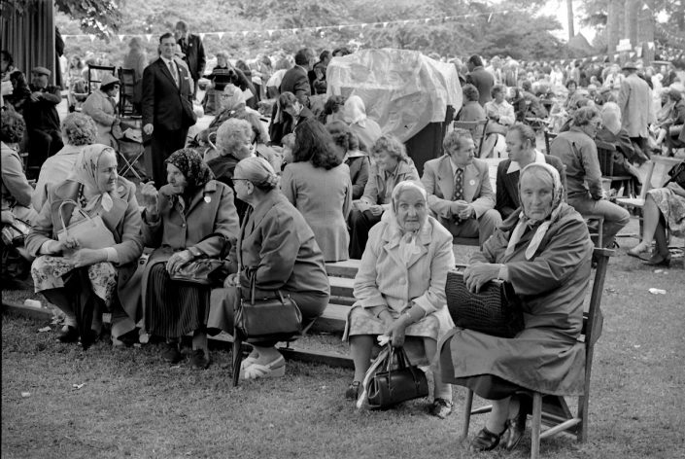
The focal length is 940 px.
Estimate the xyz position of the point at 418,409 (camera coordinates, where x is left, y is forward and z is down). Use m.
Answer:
(-0.39, 4.87, 0.94)

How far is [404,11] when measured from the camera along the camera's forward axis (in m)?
42.2

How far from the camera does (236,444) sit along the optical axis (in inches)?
174

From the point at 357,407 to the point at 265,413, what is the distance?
1.56 feet

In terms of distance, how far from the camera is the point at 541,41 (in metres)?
42.8

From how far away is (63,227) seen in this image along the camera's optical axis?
19.7 feet

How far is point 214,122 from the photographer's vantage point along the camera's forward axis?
9320 mm

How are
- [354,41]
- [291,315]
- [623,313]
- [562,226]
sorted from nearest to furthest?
[562,226] < [291,315] < [623,313] < [354,41]

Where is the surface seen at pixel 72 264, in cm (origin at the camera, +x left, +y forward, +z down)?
(171, 594, 22)

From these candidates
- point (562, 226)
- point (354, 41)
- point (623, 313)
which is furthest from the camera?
point (354, 41)

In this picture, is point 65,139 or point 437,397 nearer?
point 437,397

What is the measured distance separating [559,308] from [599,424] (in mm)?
880

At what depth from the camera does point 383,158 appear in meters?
7.00

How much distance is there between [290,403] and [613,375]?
193 cm

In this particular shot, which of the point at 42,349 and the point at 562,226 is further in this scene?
the point at 42,349

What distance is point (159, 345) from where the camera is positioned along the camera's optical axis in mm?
6113

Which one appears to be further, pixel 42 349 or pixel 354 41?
pixel 354 41

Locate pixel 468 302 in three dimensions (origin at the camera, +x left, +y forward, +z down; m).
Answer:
(-0.56, 4.16, 0.33)

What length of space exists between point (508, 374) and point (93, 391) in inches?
97.1

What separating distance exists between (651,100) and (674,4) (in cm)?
3272

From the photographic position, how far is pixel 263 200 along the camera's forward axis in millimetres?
5414

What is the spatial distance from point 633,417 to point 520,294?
3.91 feet

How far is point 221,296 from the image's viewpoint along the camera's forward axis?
550cm
